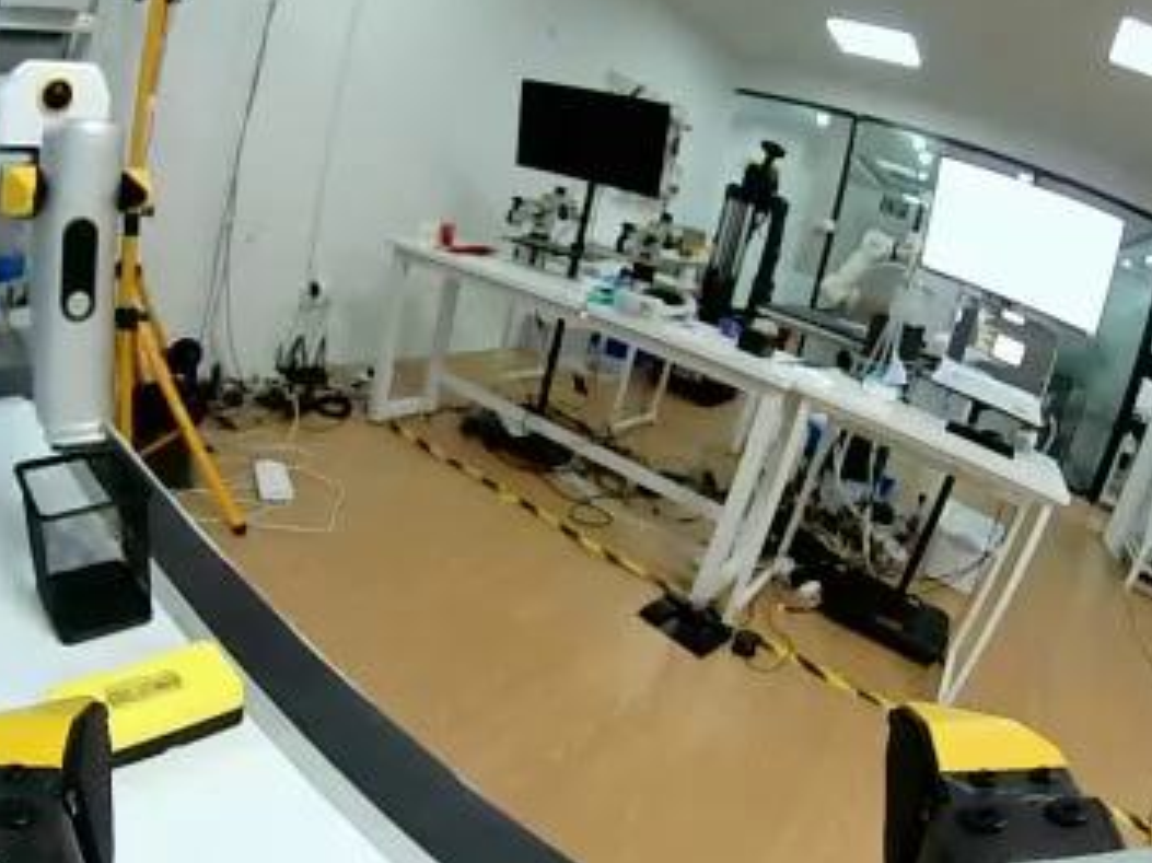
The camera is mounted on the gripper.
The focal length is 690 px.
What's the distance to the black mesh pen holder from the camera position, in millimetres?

402 mm or so.

